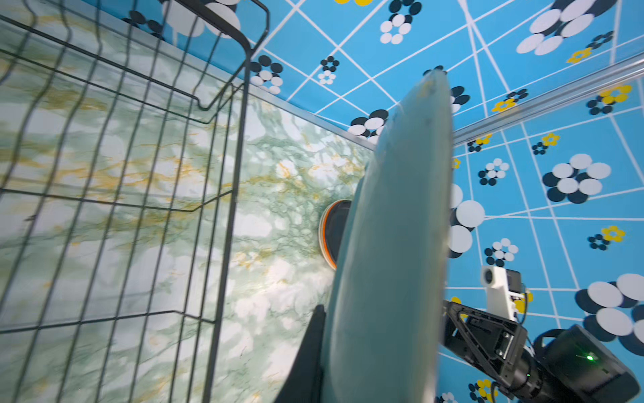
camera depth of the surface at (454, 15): 38.4 cm.
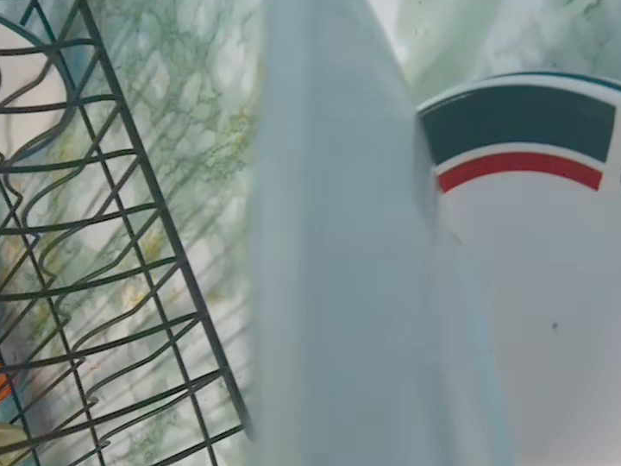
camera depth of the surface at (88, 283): 44.7 cm.
